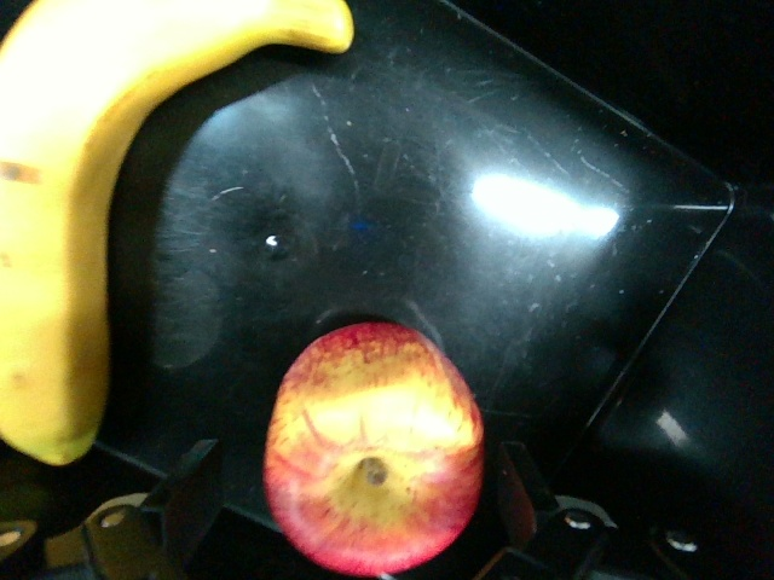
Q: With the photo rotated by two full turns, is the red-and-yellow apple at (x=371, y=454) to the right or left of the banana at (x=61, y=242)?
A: right
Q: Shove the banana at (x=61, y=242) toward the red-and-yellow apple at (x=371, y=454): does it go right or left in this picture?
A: right
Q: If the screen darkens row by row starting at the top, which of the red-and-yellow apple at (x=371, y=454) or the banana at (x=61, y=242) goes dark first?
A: the banana
